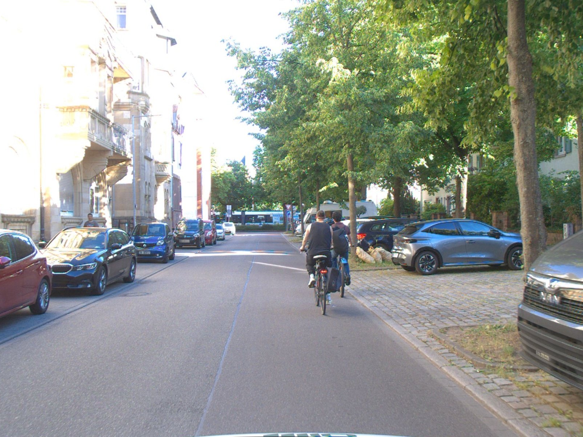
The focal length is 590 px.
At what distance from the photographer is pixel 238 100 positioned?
19.7m

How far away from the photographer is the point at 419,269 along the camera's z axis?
52.6 feet

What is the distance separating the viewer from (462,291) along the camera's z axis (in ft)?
40.6

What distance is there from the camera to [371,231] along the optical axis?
21.7m

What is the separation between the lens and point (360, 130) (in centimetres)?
1744

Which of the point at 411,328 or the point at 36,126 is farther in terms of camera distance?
the point at 36,126

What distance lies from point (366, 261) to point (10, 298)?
494 inches

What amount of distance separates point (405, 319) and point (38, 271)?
620 cm

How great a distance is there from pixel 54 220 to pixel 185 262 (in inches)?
244

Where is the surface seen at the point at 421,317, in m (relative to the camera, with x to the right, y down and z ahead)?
(2.11, 1.53, 9.59)

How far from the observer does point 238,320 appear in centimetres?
964

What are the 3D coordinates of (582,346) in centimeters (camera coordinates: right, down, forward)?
(209, 88, 428)

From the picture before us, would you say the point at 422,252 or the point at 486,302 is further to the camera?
the point at 422,252

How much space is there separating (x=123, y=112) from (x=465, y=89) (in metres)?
28.3

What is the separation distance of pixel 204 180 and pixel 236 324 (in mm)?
65646

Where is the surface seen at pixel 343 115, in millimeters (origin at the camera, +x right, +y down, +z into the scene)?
(1430, -2707, 16321)

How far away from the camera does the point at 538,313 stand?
4.99 m

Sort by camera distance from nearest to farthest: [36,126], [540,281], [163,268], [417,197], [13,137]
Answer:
[540,281]
[13,137]
[36,126]
[163,268]
[417,197]

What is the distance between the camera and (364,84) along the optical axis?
17923 mm

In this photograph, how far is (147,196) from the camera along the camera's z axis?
36483 mm

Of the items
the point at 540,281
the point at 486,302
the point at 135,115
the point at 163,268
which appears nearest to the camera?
the point at 540,281

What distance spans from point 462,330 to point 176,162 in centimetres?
4360
